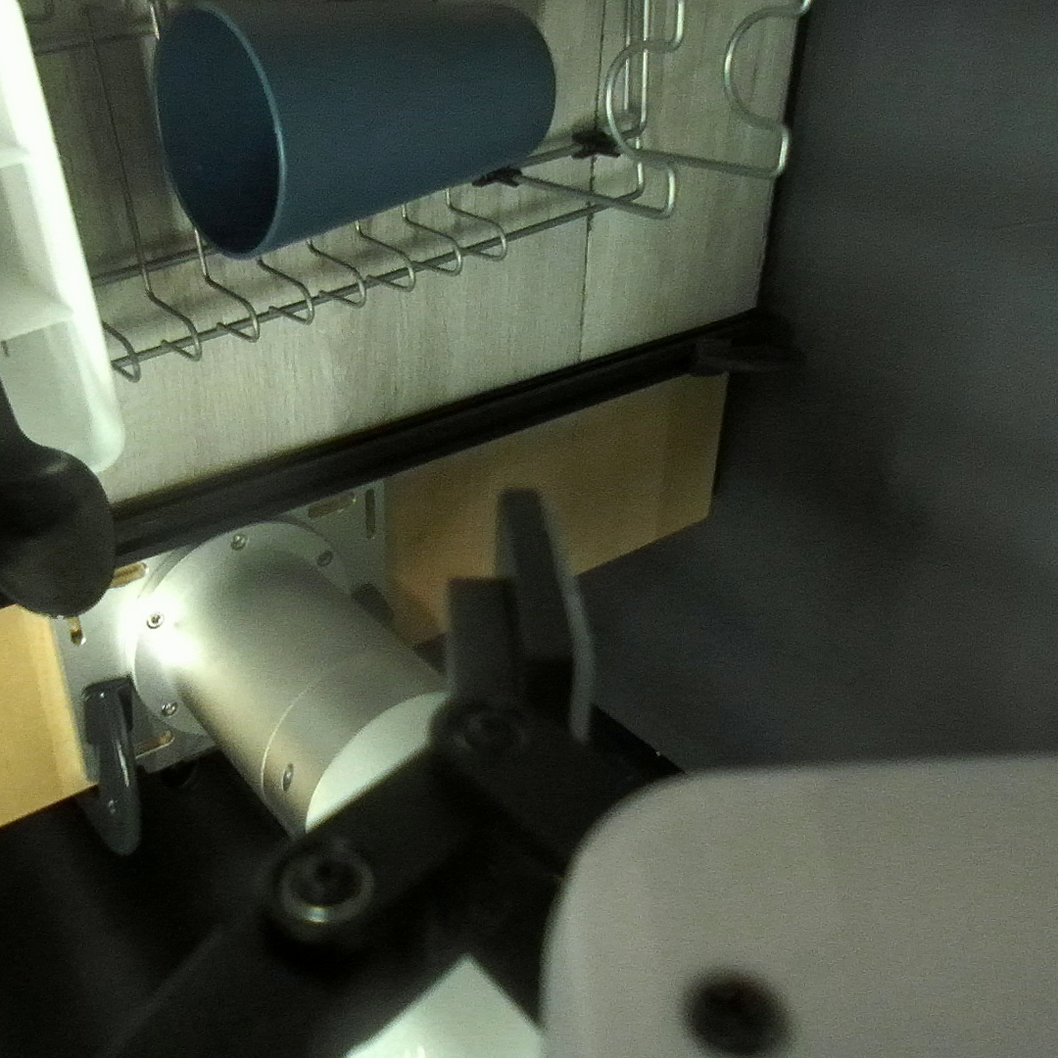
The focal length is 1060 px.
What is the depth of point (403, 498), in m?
0.592
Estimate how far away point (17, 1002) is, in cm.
74.3
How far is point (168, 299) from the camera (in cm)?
46.2
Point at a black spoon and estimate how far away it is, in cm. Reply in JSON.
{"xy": [36, 515], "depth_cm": 30.0}
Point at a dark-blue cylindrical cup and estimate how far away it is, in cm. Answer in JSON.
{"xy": [350, 104], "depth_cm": 37.3}
